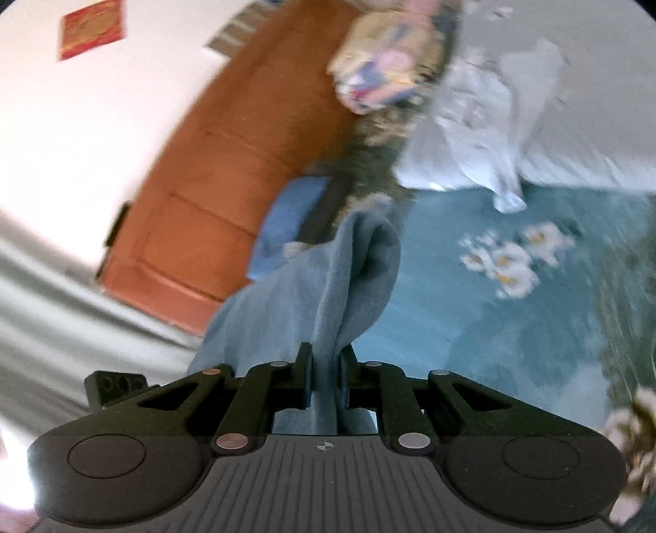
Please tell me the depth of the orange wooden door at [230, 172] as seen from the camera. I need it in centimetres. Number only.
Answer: 103.0
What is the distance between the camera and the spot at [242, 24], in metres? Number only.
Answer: 1.038
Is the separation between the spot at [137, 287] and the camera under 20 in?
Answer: No.
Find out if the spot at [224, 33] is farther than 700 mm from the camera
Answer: Yes.
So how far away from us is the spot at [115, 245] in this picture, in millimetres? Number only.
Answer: 904
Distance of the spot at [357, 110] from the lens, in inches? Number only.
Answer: 45.5
